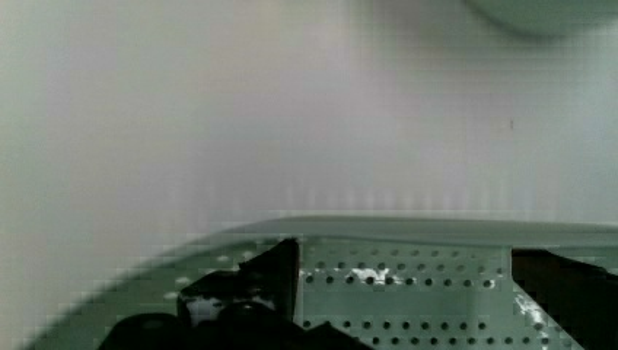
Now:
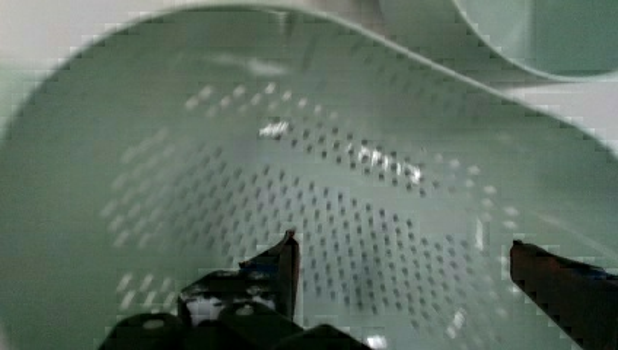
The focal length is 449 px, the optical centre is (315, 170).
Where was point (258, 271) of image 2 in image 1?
on the gripper
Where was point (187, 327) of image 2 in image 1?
on the gripper
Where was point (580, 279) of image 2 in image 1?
on the gripper
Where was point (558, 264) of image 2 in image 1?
on the gripper
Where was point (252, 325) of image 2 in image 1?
on the gripper
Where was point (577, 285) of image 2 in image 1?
on the gripper
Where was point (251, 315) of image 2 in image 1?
on the gripper
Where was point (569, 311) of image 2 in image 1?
on the gripper
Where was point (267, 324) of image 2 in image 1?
on the gripper
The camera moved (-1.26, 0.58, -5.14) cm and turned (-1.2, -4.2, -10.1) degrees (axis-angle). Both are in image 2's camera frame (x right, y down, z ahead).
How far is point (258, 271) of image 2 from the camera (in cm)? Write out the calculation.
Match in image 1: it moves with the camera, so can't triangulate
Estimated depth: about 12.4 cm
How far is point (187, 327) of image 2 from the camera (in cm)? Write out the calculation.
Match in image 1: it moves with the camera, so can't triangulate
Estimated depth: about 9.9 cm
